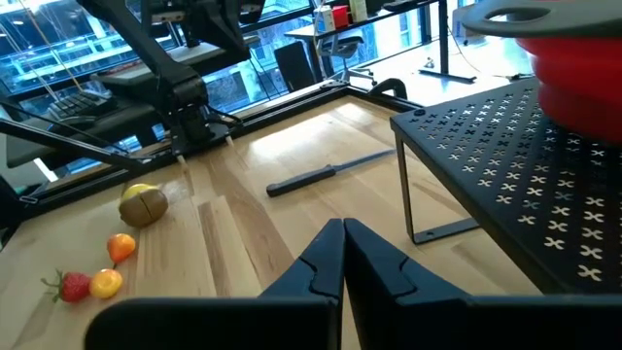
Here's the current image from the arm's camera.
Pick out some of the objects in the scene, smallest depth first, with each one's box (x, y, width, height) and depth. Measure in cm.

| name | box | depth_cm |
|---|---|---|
| orange small fruit | [88, 269, 34, 29] | 35.2 |
| red strawberry | [41, 269, 49, 34] | 35.9 |
| orange small fruit | [107, 233, 29, 30] | 41.0 |
| black handled knife | [266, 150, 130, 47] | 46.6 |
| brown kiwi | [119, 188, 49, 40] | 46.7 |
| yellow round fruit | [121, 184, 36, 17] | 49.2 |
| black keyboard | [49, 90, 68, 30] | 96.8 |
| red box | [332, 6, 17, 22] | 226.2 |
| office chair | [321, 30, 56, 56] | 336.0 |

